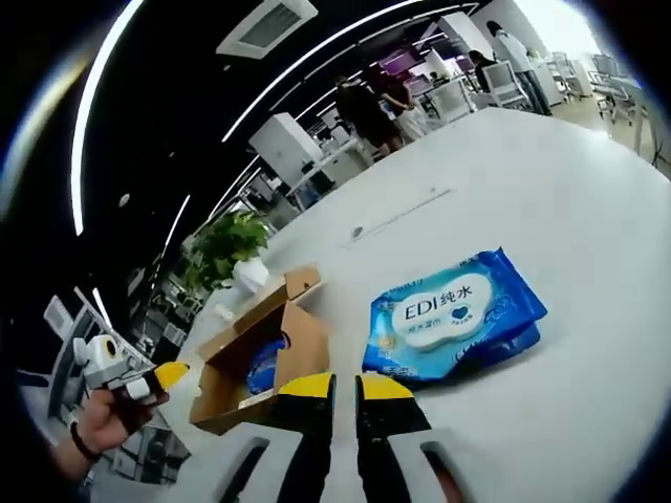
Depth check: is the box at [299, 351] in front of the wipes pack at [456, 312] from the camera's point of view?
no
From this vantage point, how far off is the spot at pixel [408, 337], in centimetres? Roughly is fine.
20
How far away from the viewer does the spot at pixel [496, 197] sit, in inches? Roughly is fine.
11
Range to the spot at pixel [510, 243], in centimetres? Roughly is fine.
22
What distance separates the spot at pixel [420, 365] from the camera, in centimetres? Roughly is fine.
18
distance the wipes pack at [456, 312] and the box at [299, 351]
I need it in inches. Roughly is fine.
7
